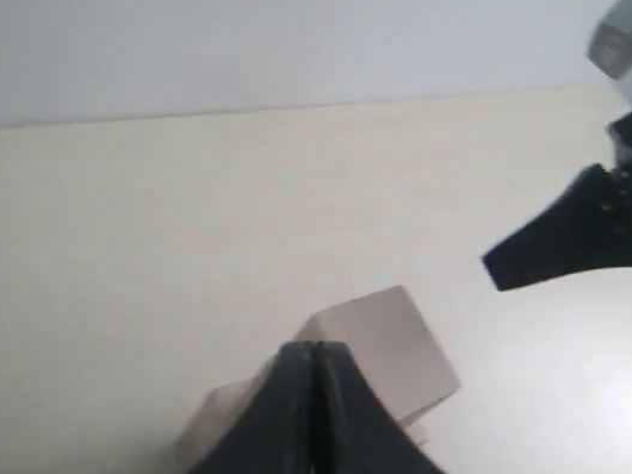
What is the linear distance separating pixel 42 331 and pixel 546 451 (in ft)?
1.22

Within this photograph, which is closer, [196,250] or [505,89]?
[196,250]

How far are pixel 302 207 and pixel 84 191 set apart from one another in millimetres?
178

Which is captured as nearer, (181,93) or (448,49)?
(181,93)

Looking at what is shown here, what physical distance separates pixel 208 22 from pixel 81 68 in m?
0.10

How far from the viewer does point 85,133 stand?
485 mm

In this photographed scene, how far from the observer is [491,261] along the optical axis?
286 mm

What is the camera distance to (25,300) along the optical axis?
0.39m

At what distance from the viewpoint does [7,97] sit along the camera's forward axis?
44.1 cm

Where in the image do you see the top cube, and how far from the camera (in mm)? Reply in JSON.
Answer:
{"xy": [394, 350], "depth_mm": 227}

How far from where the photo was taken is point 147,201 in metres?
0.46

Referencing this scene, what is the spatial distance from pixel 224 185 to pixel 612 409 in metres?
0.38

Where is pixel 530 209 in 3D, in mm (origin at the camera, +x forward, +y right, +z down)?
(622, 226, -30)

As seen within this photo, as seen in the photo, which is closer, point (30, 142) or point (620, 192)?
point (620, 192)

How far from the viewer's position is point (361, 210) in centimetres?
53.8

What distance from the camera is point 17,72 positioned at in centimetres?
42.6

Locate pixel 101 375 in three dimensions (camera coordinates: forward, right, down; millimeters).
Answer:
(373, -135, 88)

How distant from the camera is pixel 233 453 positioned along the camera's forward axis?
76 millimetres
